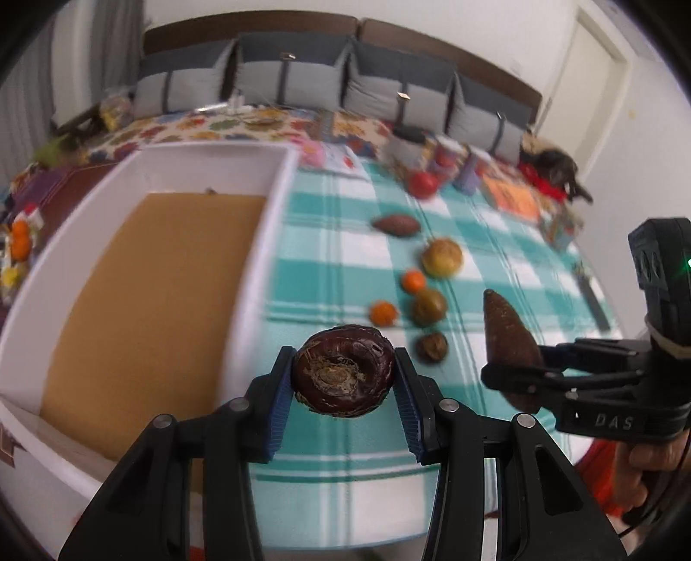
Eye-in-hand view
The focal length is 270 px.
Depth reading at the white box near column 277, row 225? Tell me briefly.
The white box near column 277, row 225 sits about 25.9 centimetres away.
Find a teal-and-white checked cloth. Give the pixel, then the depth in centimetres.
column 328, row 242, 40.3 centimetres
